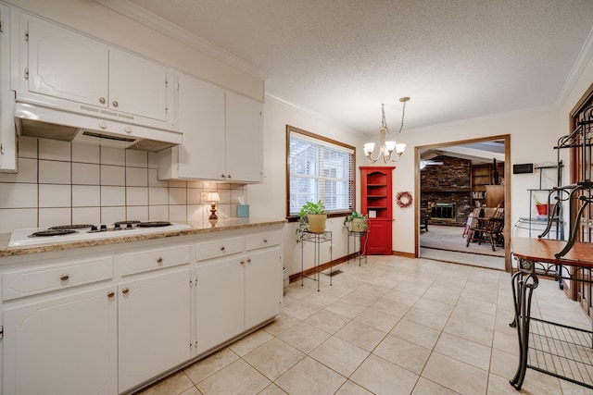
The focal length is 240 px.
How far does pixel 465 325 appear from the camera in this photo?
2.29m

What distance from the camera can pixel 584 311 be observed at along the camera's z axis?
98.7 inches

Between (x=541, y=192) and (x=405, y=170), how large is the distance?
198cm

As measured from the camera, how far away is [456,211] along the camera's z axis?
9891 mm

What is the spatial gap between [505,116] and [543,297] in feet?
9.00

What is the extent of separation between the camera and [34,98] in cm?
131

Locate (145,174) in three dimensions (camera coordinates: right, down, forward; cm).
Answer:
(-126, -19, 199)

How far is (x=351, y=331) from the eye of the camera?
7.17 feet

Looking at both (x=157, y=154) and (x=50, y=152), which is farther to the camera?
(x=157, y=154)

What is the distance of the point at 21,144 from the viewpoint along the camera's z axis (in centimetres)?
150

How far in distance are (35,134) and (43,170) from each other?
0.23m

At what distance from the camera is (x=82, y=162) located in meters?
1.71

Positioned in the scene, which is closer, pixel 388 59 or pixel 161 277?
pixel 161 277

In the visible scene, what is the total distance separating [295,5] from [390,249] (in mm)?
4502

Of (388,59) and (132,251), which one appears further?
(388,59)

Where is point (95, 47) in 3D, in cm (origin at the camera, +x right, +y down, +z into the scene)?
(-129, -97, 154)

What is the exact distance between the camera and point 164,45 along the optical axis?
1879 mm

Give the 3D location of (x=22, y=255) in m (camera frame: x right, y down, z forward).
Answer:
(-1.26, 0.27, 1.10)

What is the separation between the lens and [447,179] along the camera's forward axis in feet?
32.8

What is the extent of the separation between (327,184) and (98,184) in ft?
10.7

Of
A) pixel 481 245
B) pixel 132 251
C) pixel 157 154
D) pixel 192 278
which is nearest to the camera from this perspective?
pixel 132 251

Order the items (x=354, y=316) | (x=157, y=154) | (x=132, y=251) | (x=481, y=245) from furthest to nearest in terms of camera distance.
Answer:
(x=481, y=245) → (x=354, y=316) → (x=157, y=154) → (x=132, y=251)

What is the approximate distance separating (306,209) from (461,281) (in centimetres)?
247
